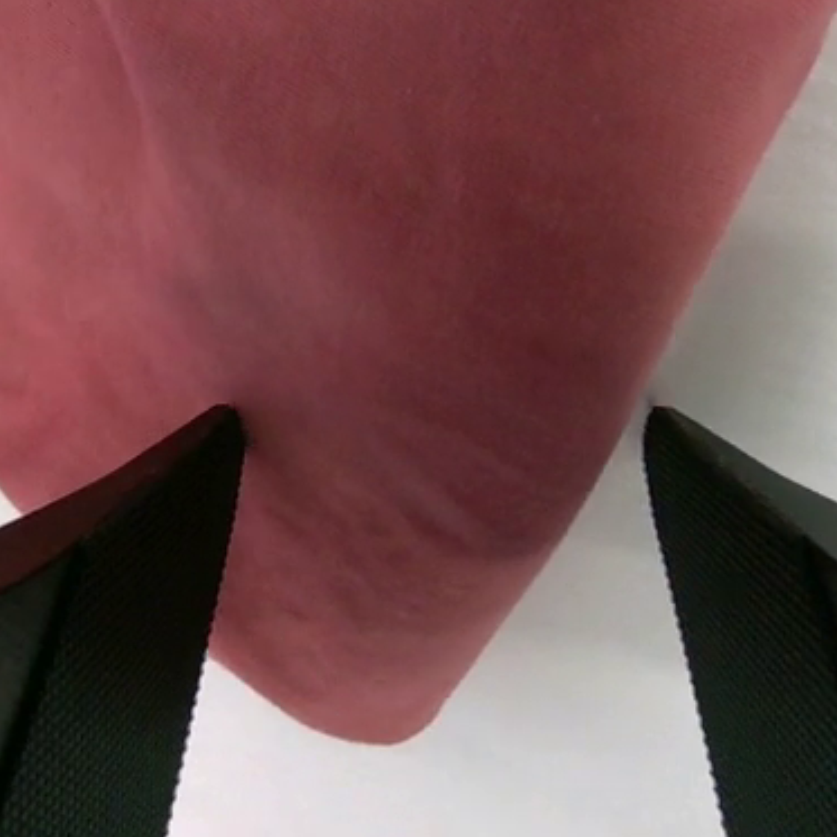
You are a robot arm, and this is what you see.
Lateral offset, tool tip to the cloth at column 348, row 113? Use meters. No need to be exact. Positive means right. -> -0.01
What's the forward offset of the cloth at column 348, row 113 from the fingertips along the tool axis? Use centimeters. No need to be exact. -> 1
